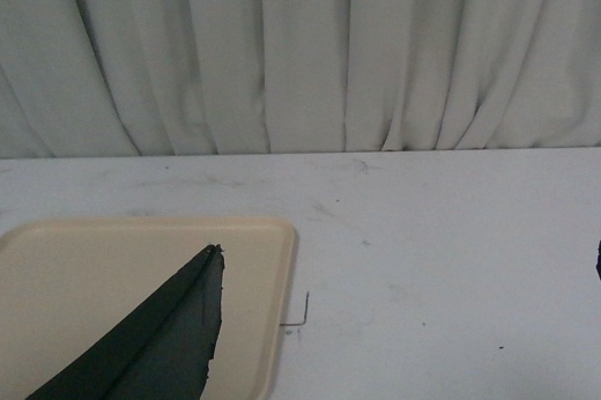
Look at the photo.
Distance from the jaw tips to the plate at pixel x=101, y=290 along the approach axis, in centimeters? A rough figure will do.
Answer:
Approximately 23 cm
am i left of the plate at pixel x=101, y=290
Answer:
No
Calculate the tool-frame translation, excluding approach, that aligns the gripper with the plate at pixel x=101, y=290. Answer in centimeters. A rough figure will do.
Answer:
Left by 25 cm, down by 27 cm
